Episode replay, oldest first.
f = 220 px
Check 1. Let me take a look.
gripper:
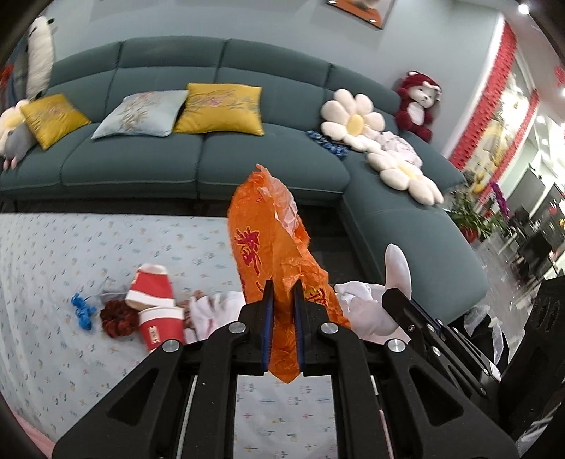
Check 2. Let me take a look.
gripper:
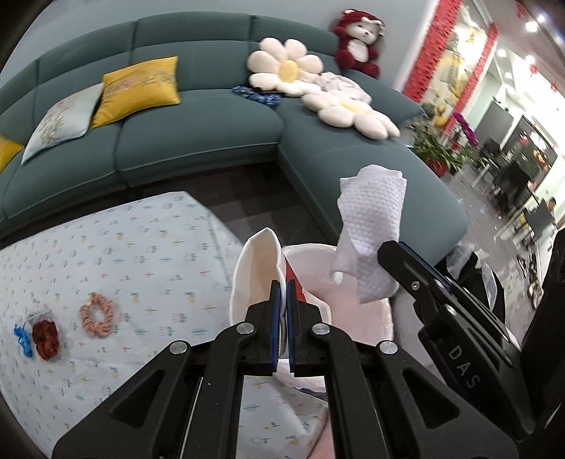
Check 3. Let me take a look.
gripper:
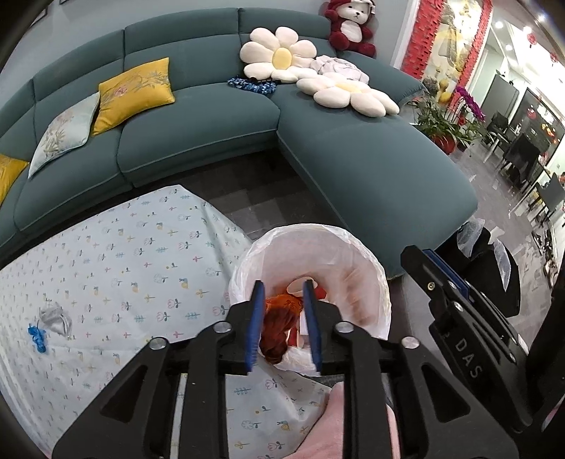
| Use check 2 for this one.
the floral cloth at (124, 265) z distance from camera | 30 centimetres. |
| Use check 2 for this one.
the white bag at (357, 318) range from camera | 41 centimetres. |
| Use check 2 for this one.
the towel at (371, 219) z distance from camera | 14 centimetres. |
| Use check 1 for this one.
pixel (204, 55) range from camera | 94 centimetres. |
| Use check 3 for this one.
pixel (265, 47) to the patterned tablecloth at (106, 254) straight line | 130 centimetres. |
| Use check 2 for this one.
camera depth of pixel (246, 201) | 106 centimetres. |
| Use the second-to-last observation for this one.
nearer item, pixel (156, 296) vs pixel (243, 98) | Pixel (156, 296). |
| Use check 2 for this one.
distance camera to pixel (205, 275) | 33 centimetres. |
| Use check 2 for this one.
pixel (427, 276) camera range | 10 centimetres. |
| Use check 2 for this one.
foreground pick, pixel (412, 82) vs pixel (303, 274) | Pixel (303, 274). |
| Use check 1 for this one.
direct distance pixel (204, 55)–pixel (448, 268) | 168 centimetres. |
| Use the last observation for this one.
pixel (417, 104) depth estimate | 121 centimetres. |
